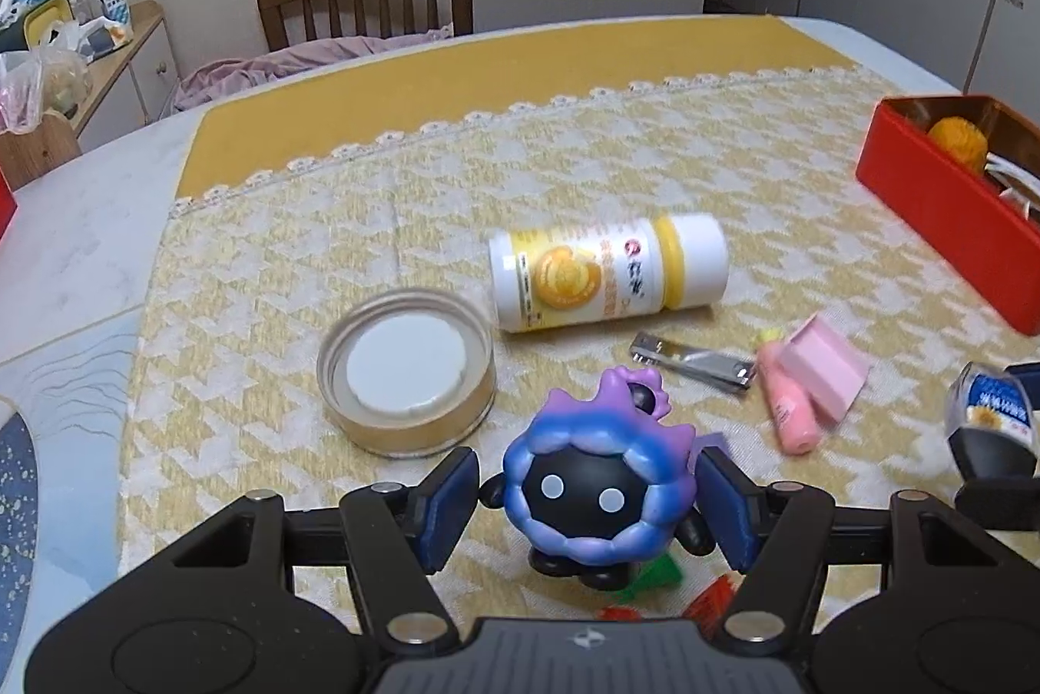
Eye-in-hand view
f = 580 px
Would a gripper entering from the right border of the photo reach the pale pink block at 816,354 sooner than one entering from the left border?
yes
Answer false or true: the white bottle at 573,275 is to the right of the pale pink block at 816,354.
false
